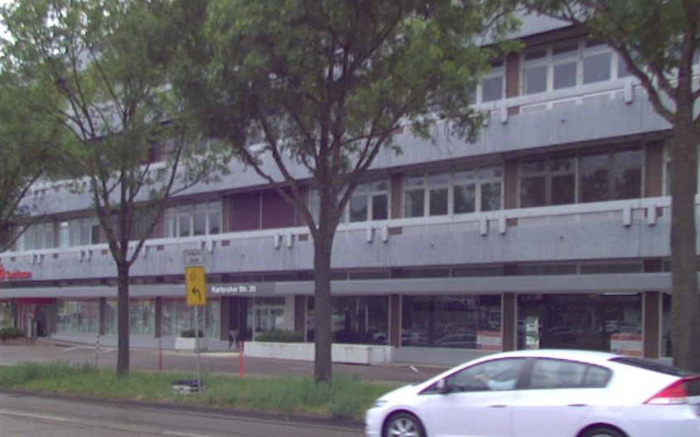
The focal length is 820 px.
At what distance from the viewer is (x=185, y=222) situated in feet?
138

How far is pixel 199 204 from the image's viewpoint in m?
41.5

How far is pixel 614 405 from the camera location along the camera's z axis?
29.7ft

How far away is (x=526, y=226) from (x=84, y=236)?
96.0ft

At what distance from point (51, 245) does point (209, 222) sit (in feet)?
61.4

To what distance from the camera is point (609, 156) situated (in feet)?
97.0

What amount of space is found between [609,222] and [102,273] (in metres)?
26.8

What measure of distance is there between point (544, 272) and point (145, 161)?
52.9 feet

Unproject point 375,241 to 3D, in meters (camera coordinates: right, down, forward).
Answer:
(0.93, 0.96, 33.23)

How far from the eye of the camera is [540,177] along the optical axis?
30.9 metres

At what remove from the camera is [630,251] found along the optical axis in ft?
89.9

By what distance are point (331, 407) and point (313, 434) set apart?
1.33m

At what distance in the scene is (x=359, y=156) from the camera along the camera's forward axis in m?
18.4

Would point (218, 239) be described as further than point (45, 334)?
No

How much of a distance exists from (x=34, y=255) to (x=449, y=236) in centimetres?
3066

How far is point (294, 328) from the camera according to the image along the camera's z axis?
37046mm

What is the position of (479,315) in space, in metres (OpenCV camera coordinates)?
(6.43, 4.79, 42.29)

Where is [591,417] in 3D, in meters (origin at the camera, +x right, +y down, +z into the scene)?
(2.61, 2.13, 9.14)

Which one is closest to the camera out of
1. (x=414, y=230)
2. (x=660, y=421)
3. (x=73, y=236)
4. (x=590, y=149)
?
(x=660, y=421)

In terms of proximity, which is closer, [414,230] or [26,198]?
[26,198]

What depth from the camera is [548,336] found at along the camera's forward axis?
45.3 m

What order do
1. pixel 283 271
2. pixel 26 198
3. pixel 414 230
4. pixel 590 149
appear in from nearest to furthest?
pixel 26 198 → pixel 590 149 → pixel 414 230 → pixel 283 271

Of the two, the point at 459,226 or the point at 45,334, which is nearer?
the point at 459,226
